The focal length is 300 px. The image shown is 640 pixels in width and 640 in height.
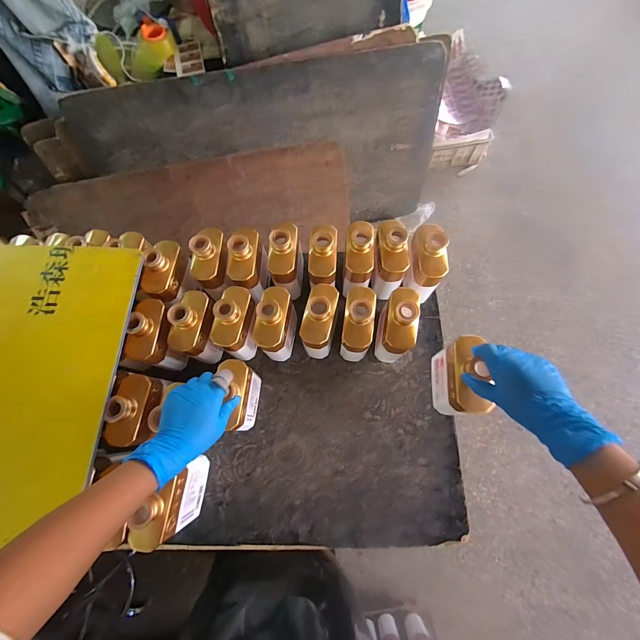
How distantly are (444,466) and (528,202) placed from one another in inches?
64.02

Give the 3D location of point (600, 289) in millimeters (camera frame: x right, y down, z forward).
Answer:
(1296, -140, 1373)

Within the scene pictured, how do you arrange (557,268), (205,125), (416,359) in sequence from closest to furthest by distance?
(416,359), (205,125), (557,268)

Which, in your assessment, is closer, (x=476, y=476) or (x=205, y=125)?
(x=205, y=125)

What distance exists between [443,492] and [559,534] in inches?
36.76

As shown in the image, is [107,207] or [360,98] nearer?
[360,98]

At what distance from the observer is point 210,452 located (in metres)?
0.595

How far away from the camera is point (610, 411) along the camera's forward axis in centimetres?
123.4

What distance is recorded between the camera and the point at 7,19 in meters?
0.842

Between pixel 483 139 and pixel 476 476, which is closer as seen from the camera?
pixel 476 476

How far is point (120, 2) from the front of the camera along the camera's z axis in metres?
1.070

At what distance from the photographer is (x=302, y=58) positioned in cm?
93.9

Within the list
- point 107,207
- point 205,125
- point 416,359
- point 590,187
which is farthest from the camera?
point 590,187

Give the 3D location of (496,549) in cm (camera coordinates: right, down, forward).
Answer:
(65.7, 85.5, 110.3)

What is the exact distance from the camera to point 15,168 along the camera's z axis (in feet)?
5.747

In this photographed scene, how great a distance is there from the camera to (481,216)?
154.5 cm

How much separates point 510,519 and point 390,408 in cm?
96.3

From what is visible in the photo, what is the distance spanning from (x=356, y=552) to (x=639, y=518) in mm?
1138

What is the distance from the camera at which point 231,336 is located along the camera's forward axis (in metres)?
0.518

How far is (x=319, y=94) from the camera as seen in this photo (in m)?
1.006

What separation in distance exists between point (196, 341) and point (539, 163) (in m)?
2.154

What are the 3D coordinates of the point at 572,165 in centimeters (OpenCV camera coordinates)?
(146.4, -89.3, 171.7)

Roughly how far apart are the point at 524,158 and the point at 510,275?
0.849m
